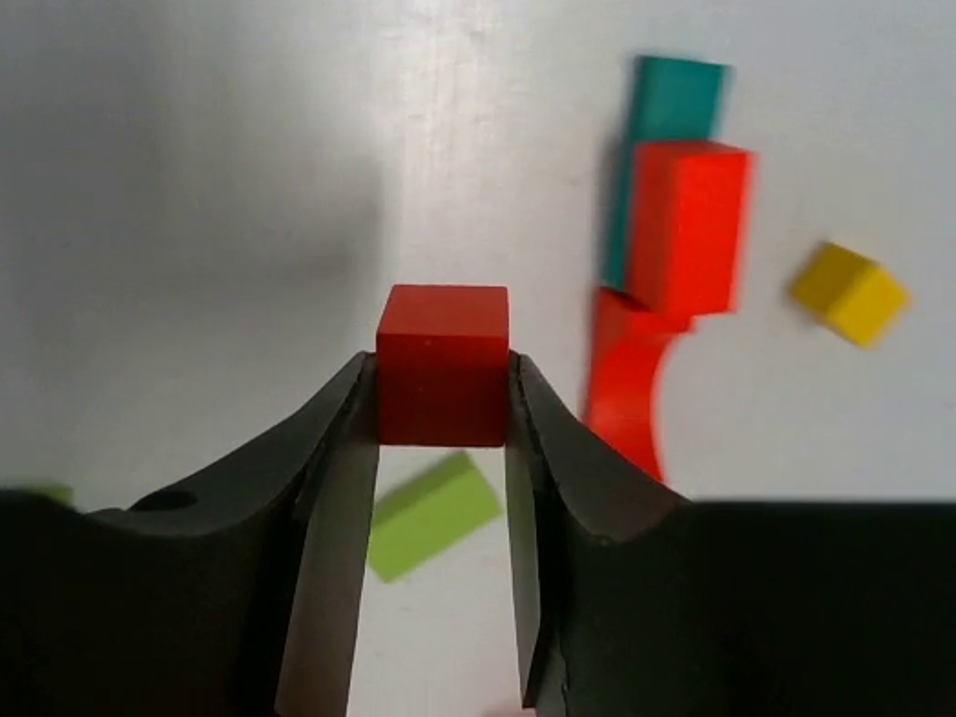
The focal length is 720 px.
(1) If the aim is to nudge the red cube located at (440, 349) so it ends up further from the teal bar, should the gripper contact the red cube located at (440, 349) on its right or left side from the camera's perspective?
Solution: right
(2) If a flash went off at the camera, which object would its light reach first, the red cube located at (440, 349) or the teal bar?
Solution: the red cube
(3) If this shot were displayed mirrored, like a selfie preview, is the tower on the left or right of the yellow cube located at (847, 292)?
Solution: right
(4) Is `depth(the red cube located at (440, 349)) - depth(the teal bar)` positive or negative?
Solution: negative
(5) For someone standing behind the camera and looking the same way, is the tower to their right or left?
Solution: right
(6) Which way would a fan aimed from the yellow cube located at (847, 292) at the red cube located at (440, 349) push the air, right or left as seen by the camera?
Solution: left
